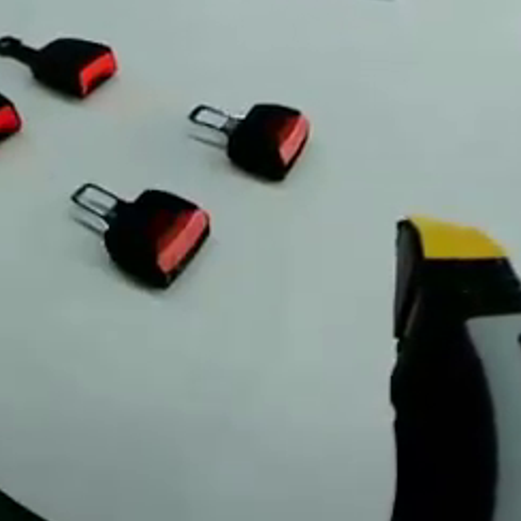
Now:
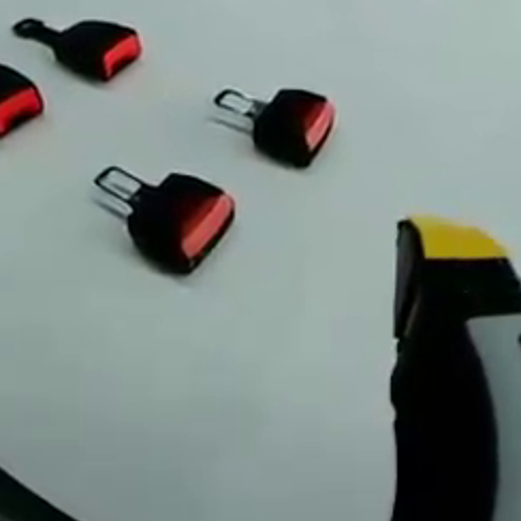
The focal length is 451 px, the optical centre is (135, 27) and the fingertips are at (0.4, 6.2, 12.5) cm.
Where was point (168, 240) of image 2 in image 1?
[144, 255]
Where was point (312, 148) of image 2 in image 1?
[287, 162]
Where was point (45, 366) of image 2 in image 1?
[27, 379]
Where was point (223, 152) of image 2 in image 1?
[197, 167]
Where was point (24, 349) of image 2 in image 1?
[6, 362]
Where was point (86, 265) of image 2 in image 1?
[64, 280]
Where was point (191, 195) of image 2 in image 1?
[165, 210]
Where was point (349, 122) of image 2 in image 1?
[324, 134]
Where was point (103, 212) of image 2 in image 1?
[80, 228]
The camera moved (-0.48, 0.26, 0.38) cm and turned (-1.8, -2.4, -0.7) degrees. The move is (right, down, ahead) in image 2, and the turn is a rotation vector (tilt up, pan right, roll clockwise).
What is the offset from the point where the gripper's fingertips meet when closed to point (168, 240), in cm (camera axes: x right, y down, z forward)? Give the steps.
In image 1: (144, 255)
Lens distortion: too large to triangulate
Estimated depth ≈ 22.3 cm
Right of the camera ≈ 1.8 cm
Down from the camera ≈ 11.5 cm
Offset = (right, down, depth) - fingertips = (1.8, 11.5, 22.3) - (0.4, 6.2, 12.5) = (1.4, 5.3, 9.8) cm
Between the fingers? no
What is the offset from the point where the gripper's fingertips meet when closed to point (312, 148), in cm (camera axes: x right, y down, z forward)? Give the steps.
In image 1: (287, 162)
Lens distortion: too large to triangulate
Estimated depth ≈ 27.2 cm
Right of the camera ≈ 11.6 cm
Down from the camera ≈ 7.9 cm
Offset = (right, down, depth) - fingertips = (11.6, 7.9, 27.2) - (0.4, 6.2, 12.5) = (11.2, 1.7, 14.7) cm
Between the fingers? no
